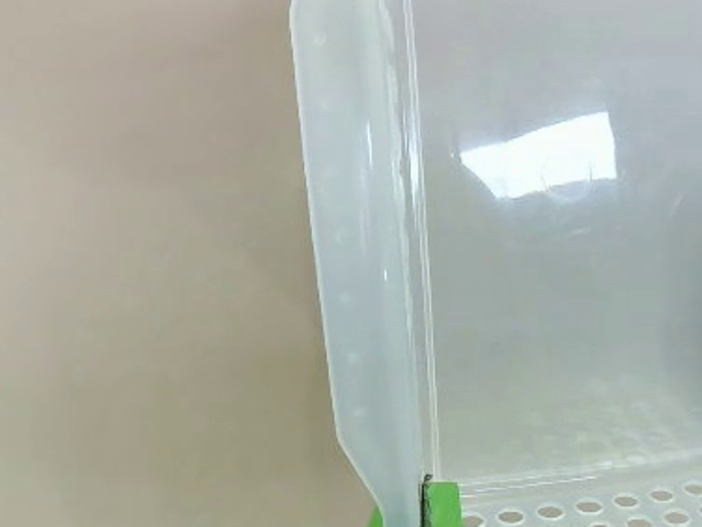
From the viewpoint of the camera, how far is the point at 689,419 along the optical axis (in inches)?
7.80

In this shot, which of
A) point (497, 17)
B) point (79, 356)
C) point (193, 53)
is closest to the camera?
point (497, 17)

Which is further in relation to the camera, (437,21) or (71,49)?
(71,49)

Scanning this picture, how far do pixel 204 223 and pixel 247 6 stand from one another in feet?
0.232

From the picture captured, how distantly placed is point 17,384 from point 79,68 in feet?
0.417

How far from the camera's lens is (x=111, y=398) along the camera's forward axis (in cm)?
24.3

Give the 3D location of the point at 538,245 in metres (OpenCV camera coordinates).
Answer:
(0.053, -0.005, 0.187)

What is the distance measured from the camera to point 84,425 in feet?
0.815

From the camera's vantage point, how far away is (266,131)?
0.681 feet

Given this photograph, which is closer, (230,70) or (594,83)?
(594,83)

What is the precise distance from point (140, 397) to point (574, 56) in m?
0.187

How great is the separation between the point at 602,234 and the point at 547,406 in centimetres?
5.6

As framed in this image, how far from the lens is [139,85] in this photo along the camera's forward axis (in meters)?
0.208

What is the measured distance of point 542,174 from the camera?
0.595ft

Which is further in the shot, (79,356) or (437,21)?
(79,356)

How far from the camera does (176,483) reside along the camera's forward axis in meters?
0.250

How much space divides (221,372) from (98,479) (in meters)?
0.080

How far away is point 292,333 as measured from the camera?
0.741 feet

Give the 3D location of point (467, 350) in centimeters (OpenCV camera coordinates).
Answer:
(3.5, 2.6, 19.8)

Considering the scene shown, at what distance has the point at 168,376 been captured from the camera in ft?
0.776

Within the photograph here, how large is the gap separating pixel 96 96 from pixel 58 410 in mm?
123

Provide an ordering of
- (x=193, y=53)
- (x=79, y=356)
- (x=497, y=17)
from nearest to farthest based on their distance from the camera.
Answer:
(x=497, y=17), (x=193, y=53), (x=79, y=356)

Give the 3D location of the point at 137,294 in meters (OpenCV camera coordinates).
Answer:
(-0.075, 0.010, 0.229)
